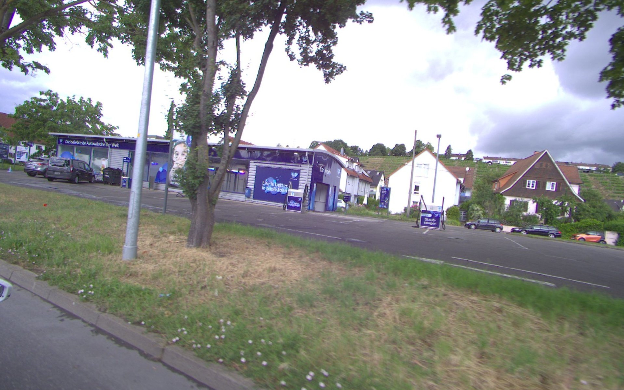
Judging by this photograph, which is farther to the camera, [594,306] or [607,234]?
[607,234]

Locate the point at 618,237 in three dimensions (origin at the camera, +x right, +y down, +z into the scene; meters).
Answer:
(34.68, 3.70, 36.47)

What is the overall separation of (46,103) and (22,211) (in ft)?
142

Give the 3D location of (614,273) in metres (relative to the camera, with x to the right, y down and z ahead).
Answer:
(8.23, 1.82, 8.77)

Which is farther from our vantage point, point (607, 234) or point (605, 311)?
point (607, 234)

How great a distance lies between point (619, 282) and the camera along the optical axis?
24.2 ft

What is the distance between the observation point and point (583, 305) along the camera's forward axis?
13.8 ft

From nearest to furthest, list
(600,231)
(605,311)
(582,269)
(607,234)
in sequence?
(605,311) → (582,269) → (607,234) → (600,231)

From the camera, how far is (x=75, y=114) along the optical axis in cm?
4381

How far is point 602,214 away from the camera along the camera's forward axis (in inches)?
1690

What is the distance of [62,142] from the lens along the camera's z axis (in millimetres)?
31591

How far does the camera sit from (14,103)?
40.9 meters

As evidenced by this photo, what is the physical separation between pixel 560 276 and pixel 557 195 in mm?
43778

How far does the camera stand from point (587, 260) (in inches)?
448

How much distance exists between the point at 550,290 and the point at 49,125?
48.3 meters

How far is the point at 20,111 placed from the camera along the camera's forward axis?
38513mm

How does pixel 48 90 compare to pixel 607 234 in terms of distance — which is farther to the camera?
pixel 48 90

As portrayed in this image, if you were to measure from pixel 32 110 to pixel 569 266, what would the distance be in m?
56.2

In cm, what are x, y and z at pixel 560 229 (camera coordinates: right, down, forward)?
(2917, 299, 3789)

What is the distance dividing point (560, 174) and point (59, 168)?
53900 mm

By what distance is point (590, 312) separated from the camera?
158 inches

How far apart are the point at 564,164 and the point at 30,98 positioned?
68.2 metres

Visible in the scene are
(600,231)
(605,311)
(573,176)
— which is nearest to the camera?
(605,311)
